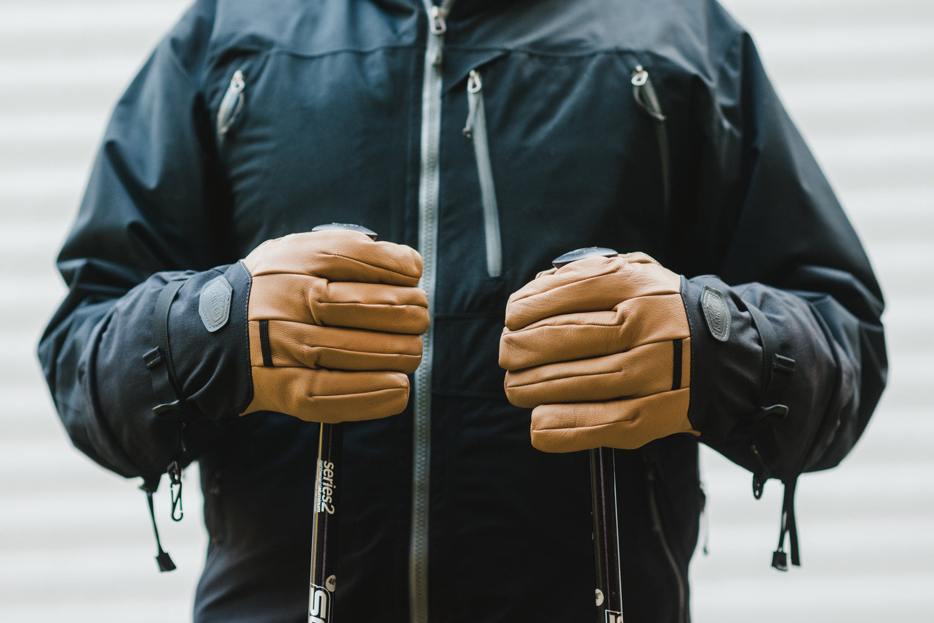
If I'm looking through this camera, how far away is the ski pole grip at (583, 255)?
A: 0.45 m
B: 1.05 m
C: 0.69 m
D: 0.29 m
C
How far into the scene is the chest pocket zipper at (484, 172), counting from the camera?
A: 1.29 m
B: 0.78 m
B
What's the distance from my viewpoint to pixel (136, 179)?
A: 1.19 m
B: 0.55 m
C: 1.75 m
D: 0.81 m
D
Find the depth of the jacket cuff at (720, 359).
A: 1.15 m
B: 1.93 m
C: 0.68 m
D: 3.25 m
C
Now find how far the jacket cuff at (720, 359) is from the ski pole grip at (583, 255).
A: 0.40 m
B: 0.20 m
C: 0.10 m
C
